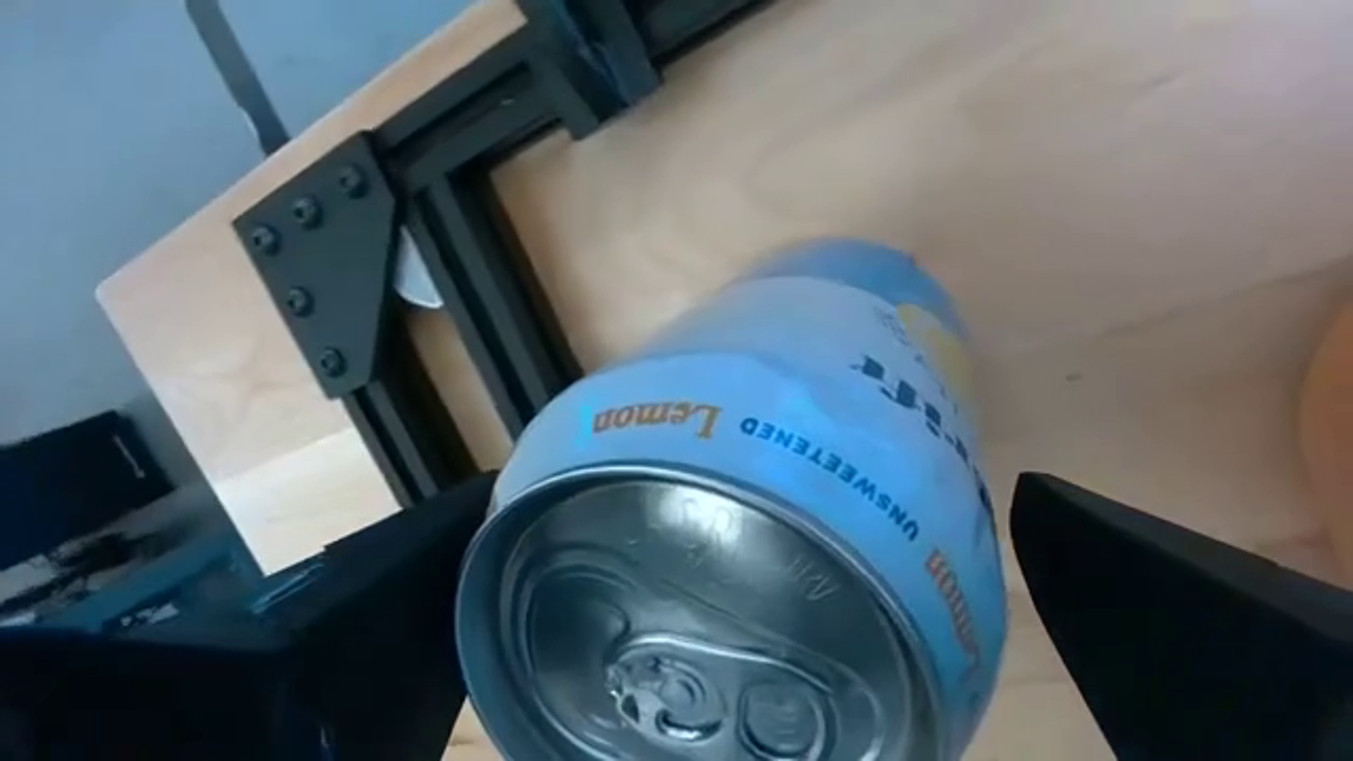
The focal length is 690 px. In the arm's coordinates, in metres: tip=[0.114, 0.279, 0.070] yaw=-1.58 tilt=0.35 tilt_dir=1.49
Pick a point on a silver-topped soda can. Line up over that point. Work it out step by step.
Silver-topped soda can: pixel (730, 605)
Going straight down, the gripper lands at: (745, 506)
Gap right in the image ≈ 0.009 m (measured in the arm's xy plane; from this camera angle, the point appears left of the landing spot)
Gap up in the image ≈ 0.008 m (measured in the arm's xy plane; from this camera angle, the point appears below the landing spot)
Image right, in the arm's axes = (cos(yaw), sin(yaw)) = (cos(-1.58), sin(-1.58)) = (-0.009, -1.000)
Image up, in the arm's axes = (-sin(yaw), cos(yaw)) = (1.000, -0.009)
Move = gap right · image right + gap up · image up = 0.009 · (-0.009, -1.000) + 0.008 · (1.000, -0.009) = (0.008, -0.009) m
Goal = tip + move = (0.114, 0.279) + (0.008, -0.009) = (0.122, 0.270) m
Length of the move = √(0.008² + (-0.009)²) = 0.012 m
Lined up already (within 0.02 m)? 0.012 < 0.02, so yes
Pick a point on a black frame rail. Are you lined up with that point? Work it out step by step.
Black frame rail: pixel (571, 70)
Going straight down, the gripper lands at: (745, 506)
Gap right in the image ≈ -0.059 m
Gap up in the image ≈ 0.071 m
Image right, in the arm's axes = (cos(yaw), sin(yaw)) = (cos(-1.58), sin(-1.58)) = (-0.009, -1.000)
Image up, in the arm's axes = (-sin(yaw), cos(yaw)) = (1.000, -0.009)
Move = gap right · image right + gap up · image up = -0.059 · (-0.009, -1.000) + 0.071 · (1.000, -0.009) = (0.072, 0.058) m
Goal = tip + move = (0.114, 0.279) + (0.072, 0.058) = (0.186, 0.337) m
Length of the move = √(0.072² + 0.058²) = 0.092 m
Lined up (within 0.02 m)? 0.092 ≥ 0.02, so no
